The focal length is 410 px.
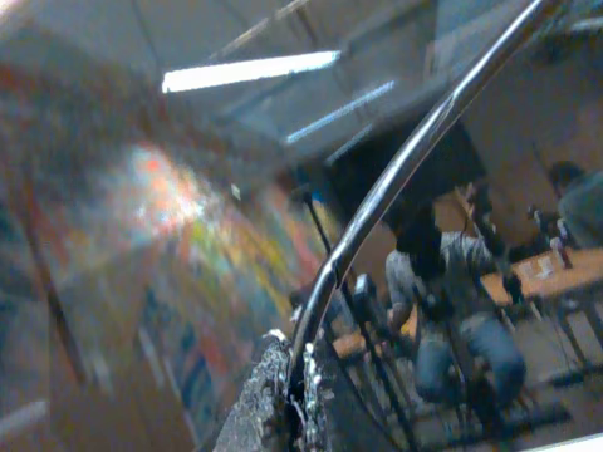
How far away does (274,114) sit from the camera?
1.04 meters

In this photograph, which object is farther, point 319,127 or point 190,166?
point 190,166

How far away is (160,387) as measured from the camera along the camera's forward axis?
47.47 inches

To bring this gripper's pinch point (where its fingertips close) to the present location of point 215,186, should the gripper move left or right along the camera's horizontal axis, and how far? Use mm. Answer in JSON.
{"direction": "left", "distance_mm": 235}

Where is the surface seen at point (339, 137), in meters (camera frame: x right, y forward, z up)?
(0.096, 1.035, 0.224)

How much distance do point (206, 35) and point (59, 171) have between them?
0.61 metres

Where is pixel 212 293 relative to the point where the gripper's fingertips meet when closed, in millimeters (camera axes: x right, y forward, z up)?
(-268, 1145, -171)

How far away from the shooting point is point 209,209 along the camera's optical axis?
1135 millimetres

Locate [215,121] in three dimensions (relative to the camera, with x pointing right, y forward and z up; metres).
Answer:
(-0.228, 1.070, 0.278)

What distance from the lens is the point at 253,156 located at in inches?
42.45

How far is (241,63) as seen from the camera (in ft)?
3.37

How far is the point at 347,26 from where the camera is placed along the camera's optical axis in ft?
3.21

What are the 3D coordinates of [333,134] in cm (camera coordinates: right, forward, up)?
(8.0, 103.6, 23.1)

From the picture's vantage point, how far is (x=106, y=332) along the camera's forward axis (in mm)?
1217

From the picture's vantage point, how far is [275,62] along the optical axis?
1017 mm

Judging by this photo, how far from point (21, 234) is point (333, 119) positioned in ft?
3.29

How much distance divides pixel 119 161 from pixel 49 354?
620mm

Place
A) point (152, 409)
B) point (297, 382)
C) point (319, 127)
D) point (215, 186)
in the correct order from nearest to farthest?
point (297, 382), point (319, 127), point (215, 186), point (152, 409)

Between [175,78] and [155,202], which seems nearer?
[175,78]

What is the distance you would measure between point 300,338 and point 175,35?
3.647 feet

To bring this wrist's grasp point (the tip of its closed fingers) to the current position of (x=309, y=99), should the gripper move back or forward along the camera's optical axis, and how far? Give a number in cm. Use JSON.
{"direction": "forward", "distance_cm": 93.1}

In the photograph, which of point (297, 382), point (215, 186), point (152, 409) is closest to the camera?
point (297, 382)

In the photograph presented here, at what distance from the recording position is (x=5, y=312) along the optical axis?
120.0 centimetres

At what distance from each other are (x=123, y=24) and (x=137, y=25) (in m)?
0.04

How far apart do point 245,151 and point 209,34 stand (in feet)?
0.99

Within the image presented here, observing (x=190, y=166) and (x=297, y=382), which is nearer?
(x=297, y=382)

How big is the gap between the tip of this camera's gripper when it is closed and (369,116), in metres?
0.99
